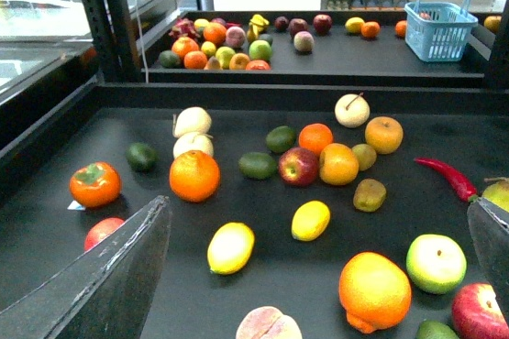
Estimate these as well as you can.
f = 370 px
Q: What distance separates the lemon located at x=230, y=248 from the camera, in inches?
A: 22.2 inches
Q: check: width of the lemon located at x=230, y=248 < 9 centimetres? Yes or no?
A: Yes
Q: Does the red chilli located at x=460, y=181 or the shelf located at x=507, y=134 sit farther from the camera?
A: The shelf
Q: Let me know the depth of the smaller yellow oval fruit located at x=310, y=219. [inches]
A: 24.6 inches
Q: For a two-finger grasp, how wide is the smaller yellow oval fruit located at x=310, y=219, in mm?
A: 58 millimetres
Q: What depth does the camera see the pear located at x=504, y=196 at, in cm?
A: 64.4 centimetres
